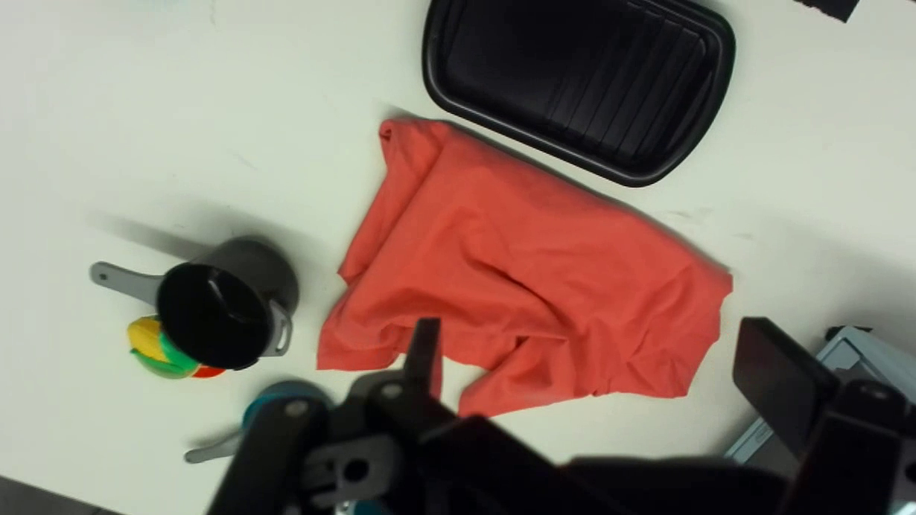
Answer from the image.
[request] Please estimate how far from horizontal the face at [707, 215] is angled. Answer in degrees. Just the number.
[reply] 0
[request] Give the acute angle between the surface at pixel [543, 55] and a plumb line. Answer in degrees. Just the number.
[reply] 89
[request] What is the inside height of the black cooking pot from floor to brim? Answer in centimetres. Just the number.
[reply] 7.6
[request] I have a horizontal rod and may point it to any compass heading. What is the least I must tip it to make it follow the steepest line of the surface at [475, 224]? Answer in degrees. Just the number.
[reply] 4
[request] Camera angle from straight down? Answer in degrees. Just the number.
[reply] 25
